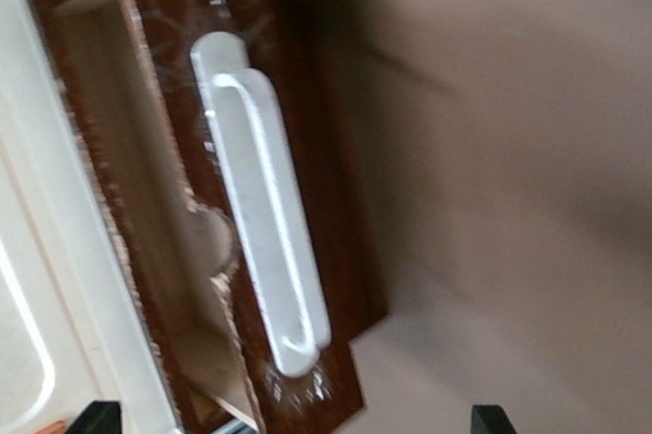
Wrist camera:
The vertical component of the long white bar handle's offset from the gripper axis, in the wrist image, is 1.0 cm up.
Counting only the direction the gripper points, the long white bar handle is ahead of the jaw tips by 18.1 cm.
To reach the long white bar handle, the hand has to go left.
